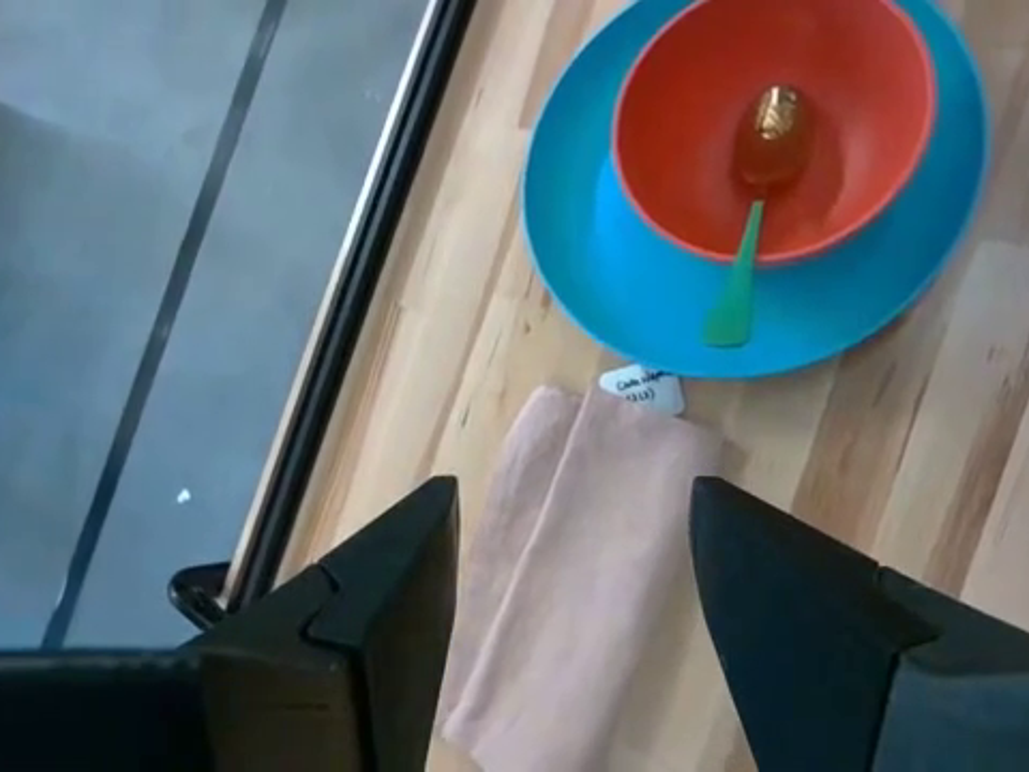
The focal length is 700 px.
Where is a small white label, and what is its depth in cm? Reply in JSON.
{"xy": [642, 387], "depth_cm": 42.1}
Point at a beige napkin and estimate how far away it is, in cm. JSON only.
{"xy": [571, 560], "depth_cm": 42.0}
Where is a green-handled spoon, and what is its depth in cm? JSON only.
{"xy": [751, 245], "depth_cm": 33.4}
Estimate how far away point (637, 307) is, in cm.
42.1
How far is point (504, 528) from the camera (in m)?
0.444
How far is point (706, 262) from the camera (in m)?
0.415
